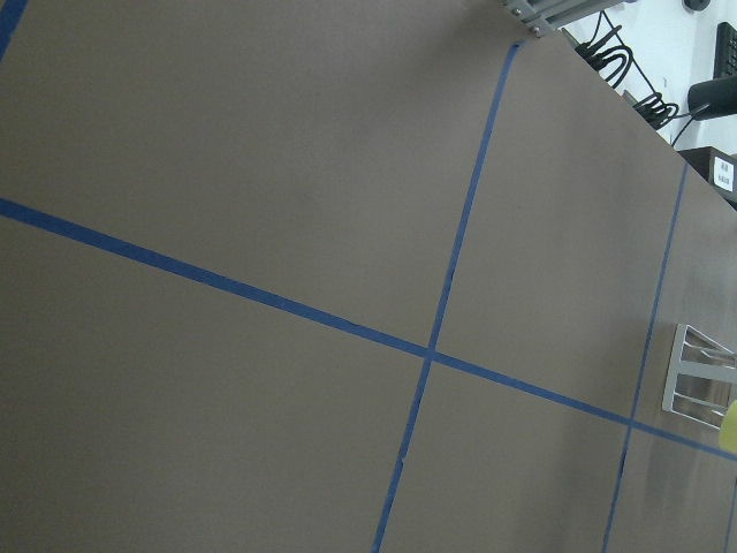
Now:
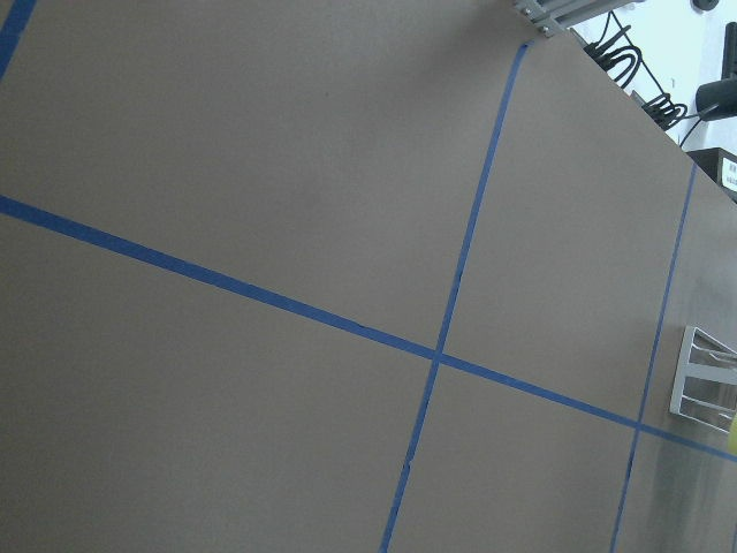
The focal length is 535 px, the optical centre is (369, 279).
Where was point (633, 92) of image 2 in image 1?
[625, 92]
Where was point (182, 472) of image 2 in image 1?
[175, 471]
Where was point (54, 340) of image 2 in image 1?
[47, 339]
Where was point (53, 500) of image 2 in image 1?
[47, 498]
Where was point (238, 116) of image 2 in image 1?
[230, 116]
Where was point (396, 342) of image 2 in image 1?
[389, 341]
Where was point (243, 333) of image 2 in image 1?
[236, 332]
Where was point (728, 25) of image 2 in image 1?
[720, 25]
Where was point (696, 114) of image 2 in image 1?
[687, 113]
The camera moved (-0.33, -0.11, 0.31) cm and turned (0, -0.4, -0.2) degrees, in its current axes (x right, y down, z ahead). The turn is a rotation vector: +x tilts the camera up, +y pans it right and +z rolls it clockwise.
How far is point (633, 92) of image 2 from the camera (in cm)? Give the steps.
In image 1: (625, 92)
Lens distortion: small
Corrected for the turn = (625, 92) rotated by (0, 0.4, 0.2) degrees = (630, 92)
Shift in x = 630 - 633 = -3 px, too small to triangulate
Estimated depth ≈ 84.5 cm
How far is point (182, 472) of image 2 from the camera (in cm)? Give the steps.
In image 1: (175, 471)
Lens distortion: small
Corrected for the turn = (175, 471) rotated by (0, 0.4, 0.2) degrees = (179, 470)
Shift in x = 179 - 182 = -3 px, too small to triangulate
Estimated depth ≈ 38.4 cm
